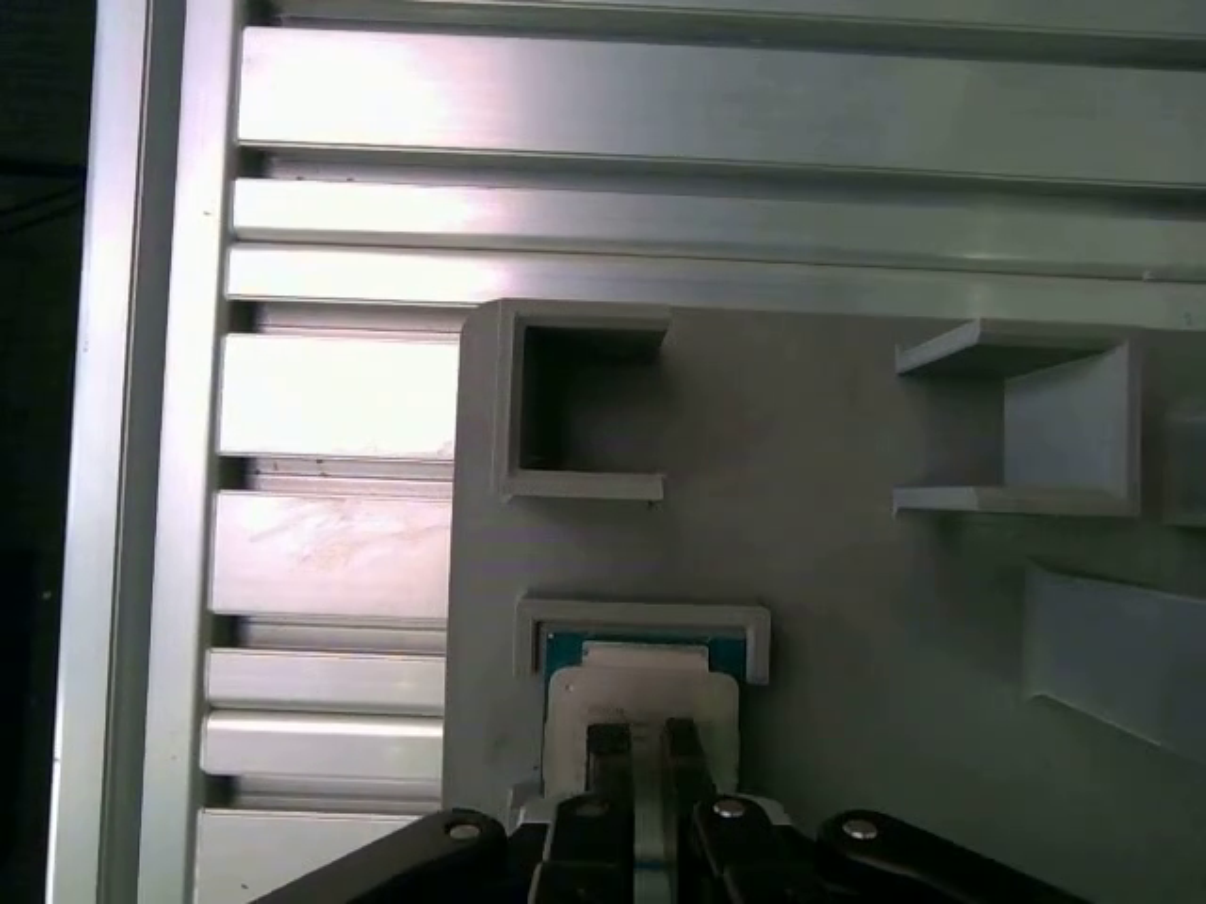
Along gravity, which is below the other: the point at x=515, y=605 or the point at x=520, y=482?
point at x=515, y=605
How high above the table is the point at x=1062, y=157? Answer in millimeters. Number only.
0
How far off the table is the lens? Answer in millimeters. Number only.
190
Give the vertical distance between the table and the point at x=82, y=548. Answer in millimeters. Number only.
0
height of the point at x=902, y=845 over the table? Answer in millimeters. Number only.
89
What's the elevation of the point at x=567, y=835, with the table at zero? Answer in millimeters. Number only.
88
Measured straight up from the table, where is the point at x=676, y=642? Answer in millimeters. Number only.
20
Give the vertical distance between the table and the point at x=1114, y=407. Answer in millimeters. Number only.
45
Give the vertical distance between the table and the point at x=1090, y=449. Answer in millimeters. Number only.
39
